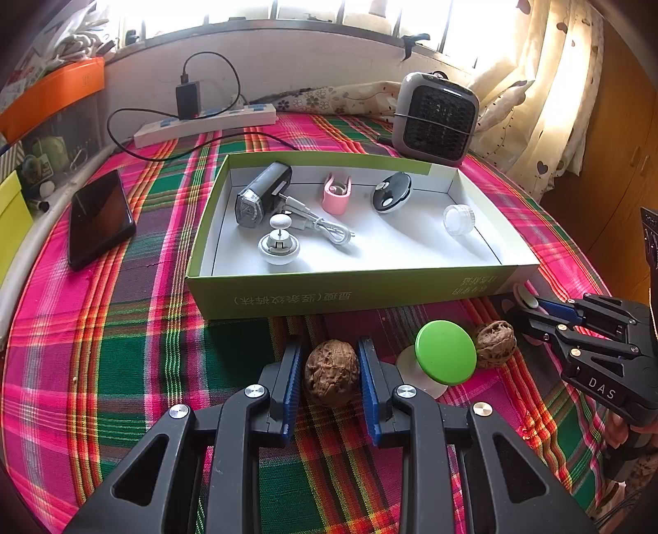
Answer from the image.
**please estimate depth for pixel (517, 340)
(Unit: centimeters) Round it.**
~15 centimeters

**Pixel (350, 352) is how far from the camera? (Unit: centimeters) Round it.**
~11 centimeters

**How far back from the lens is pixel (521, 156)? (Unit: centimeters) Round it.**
~61 centimeters

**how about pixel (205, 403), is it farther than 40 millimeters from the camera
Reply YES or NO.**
YES

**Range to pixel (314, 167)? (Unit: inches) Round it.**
~9 inches

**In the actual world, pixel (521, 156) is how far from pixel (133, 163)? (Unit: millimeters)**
~1037 millimeters

